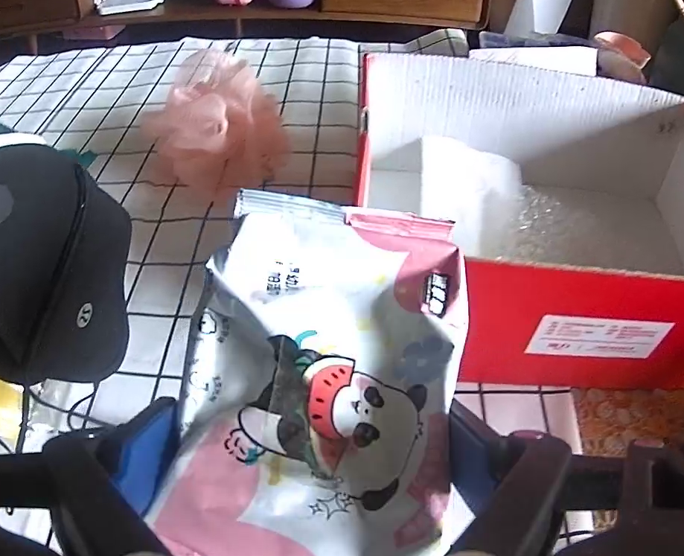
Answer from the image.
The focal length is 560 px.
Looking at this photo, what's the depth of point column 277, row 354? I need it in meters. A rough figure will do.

Close to 0.15 m.

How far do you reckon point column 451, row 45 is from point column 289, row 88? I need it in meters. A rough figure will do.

About 0.20 m apart.

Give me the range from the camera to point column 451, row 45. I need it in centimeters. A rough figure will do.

Roughly 59 cm from the viewpoint.

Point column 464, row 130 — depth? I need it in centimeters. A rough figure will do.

The camera is 41 cm from point column 464, row 130.

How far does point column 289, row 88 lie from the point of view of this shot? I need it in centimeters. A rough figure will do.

Roughly 54 cm from the viewpoint.

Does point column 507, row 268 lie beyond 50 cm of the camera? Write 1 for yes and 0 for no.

0

